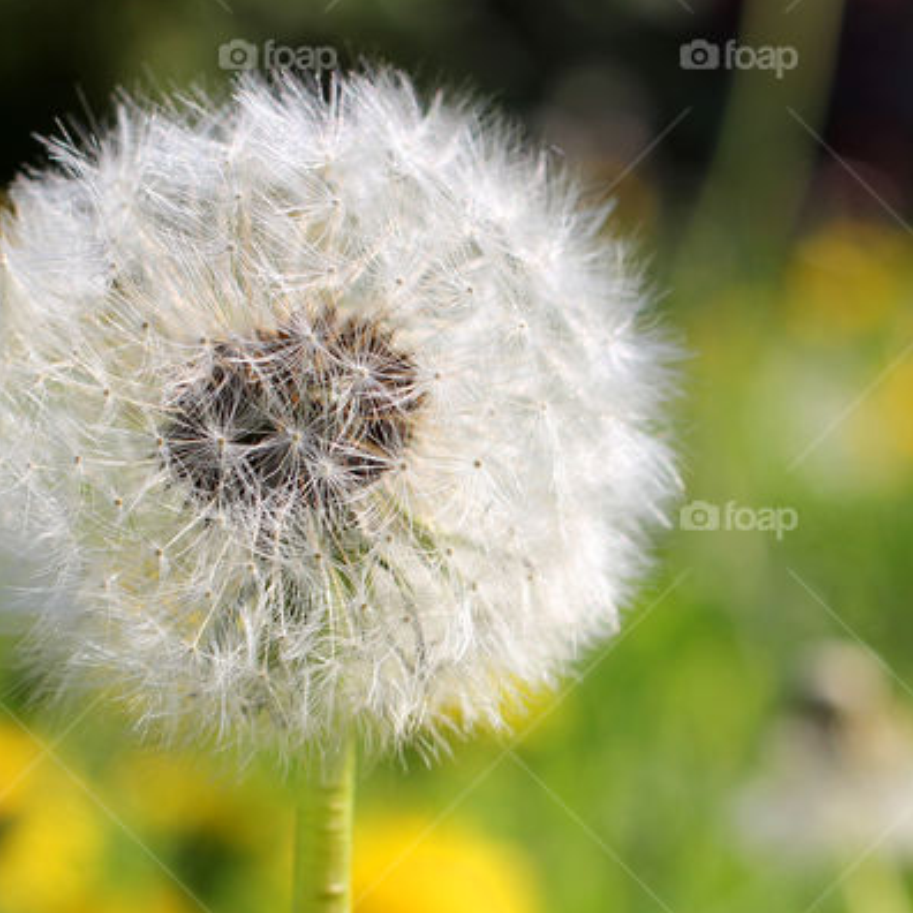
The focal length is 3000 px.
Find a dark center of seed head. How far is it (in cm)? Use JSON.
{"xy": [293, 416], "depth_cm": 19.0}
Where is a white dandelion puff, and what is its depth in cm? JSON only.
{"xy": [303, 413], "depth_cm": 19.0}
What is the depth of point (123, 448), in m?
0.19
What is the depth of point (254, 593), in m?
0.19
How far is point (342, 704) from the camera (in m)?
0.19
